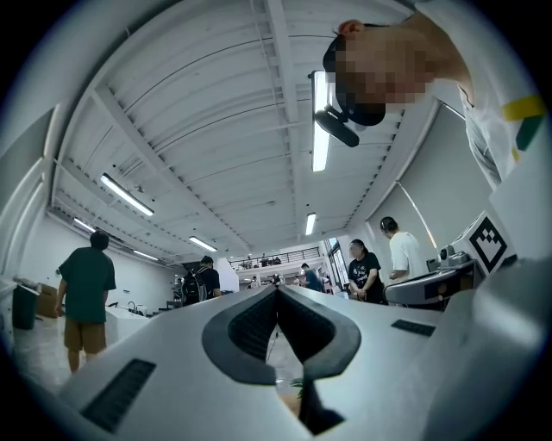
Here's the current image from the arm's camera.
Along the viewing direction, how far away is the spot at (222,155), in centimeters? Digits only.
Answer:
157.9
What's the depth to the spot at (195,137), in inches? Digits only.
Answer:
50.1
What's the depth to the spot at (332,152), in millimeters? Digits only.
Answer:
1757
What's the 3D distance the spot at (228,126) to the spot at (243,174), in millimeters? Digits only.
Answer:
770
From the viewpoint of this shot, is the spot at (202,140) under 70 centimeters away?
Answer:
no
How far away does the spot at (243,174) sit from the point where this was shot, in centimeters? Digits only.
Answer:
193.0
